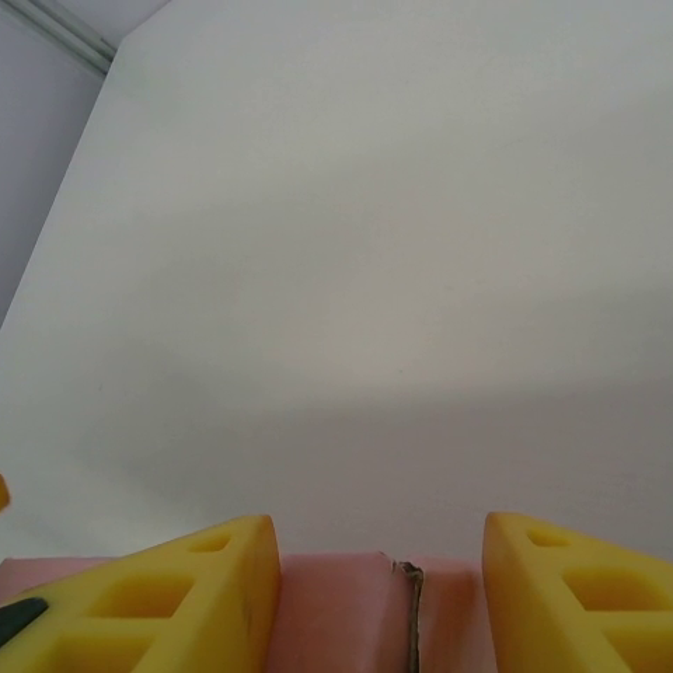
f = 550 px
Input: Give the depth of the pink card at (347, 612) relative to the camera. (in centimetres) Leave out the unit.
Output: 9.0
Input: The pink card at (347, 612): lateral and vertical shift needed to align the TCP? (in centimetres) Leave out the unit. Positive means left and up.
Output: (0.6, -0.7)
